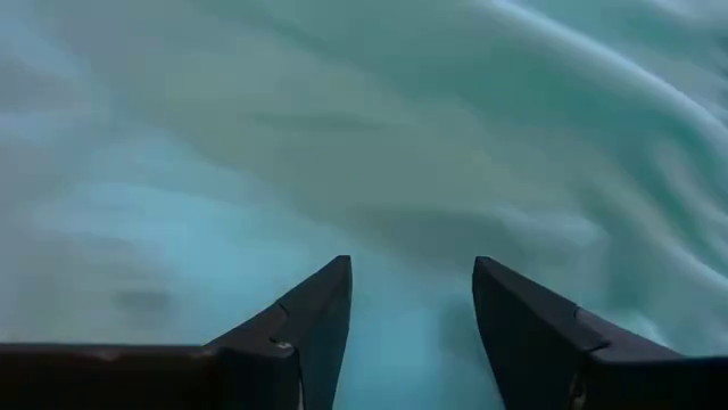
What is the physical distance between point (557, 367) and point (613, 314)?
0.305ft

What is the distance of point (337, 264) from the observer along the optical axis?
9.7cm

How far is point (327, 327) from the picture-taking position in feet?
0.25

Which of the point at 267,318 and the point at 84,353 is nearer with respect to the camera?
the point at 84,353

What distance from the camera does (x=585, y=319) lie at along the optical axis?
6.7 centimetres

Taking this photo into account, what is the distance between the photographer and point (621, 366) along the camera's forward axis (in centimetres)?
4.8

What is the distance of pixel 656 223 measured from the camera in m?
0.14

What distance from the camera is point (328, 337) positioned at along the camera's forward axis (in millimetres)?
77

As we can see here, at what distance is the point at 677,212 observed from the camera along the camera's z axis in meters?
0.14

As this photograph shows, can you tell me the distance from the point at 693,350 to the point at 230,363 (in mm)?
162

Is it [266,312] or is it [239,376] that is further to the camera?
[266,312]

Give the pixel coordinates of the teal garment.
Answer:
[340, 136]

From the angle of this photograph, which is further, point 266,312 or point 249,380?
point 266,312

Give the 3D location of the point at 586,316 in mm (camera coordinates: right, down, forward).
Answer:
(41, 20, 68)

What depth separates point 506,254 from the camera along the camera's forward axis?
0.14m

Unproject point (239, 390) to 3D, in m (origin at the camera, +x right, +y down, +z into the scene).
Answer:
(-0.014, 0.020, 0.040)

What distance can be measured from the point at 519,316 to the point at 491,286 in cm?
1.4

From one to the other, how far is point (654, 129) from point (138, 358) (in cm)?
18.1
